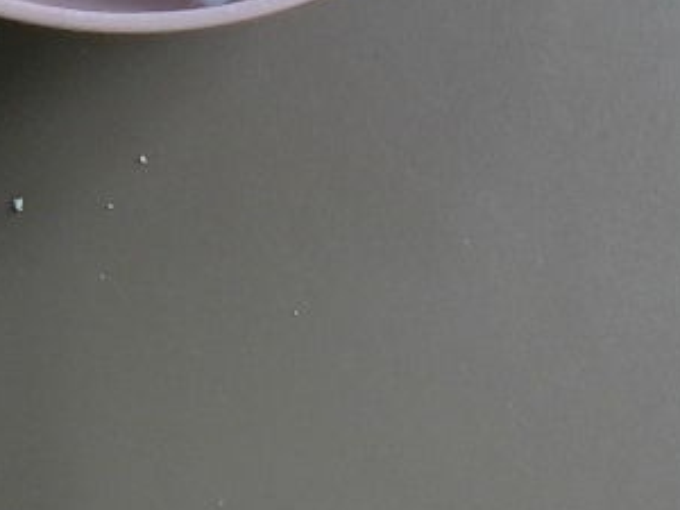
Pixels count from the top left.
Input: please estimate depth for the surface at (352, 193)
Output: 0.310 metres
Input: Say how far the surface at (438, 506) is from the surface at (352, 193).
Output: 0.099 metres
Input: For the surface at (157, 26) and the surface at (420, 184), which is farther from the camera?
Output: The surface at (420, 184)
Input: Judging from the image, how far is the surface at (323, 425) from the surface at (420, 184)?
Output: 0.078 metres
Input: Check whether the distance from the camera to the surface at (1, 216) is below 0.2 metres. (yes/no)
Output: No
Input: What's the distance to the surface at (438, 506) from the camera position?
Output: 0.317 metres
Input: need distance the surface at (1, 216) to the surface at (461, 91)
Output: 0.137 metres
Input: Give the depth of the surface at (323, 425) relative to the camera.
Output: 0.313 metres
